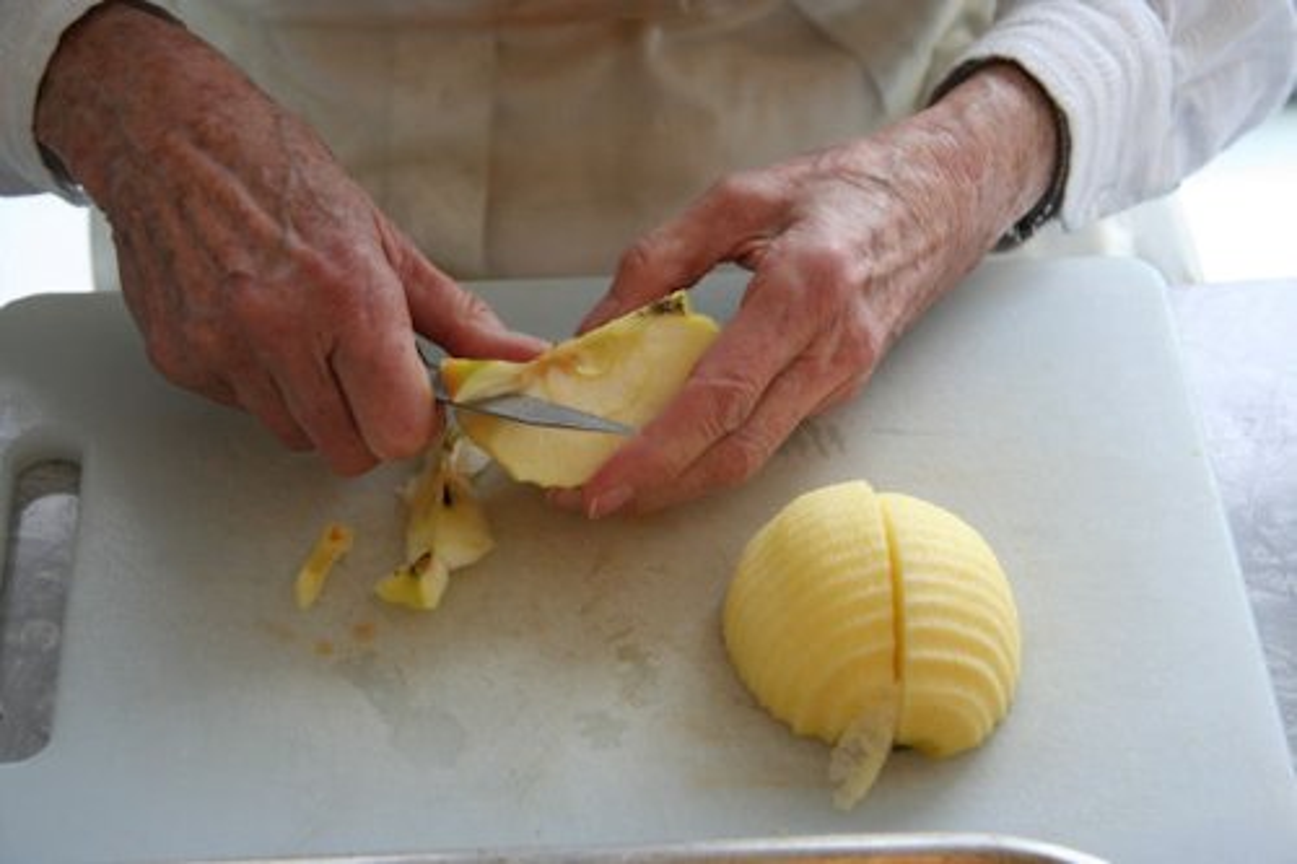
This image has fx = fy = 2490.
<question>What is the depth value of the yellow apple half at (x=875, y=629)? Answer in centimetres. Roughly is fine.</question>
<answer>58</answer>
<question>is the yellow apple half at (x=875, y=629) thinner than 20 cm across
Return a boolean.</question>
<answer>true</answer>
